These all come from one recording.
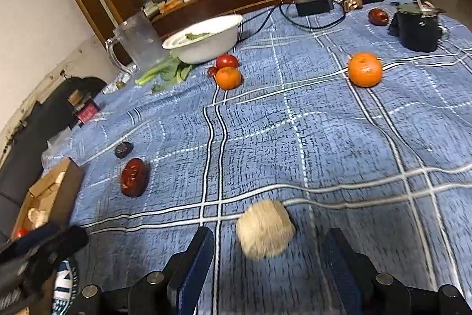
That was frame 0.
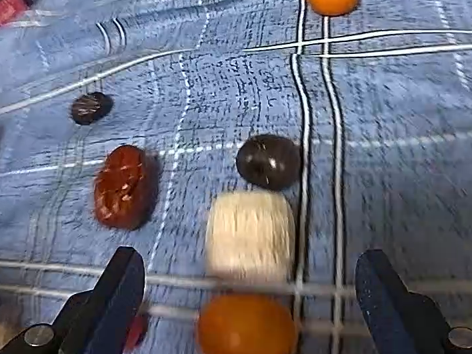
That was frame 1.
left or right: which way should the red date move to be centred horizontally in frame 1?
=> right
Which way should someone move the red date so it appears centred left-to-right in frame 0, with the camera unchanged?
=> left
